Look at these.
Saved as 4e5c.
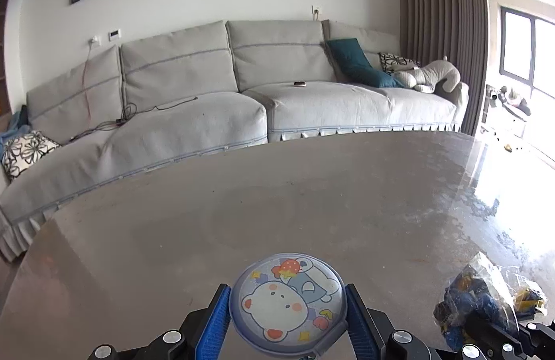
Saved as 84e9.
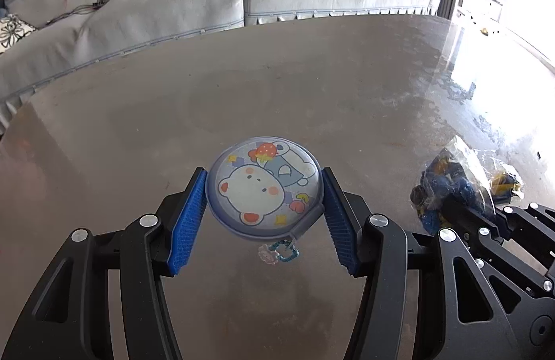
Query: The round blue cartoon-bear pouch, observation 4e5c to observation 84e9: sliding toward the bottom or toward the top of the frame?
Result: toward the top
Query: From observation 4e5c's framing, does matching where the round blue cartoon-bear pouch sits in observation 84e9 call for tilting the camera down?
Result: yes
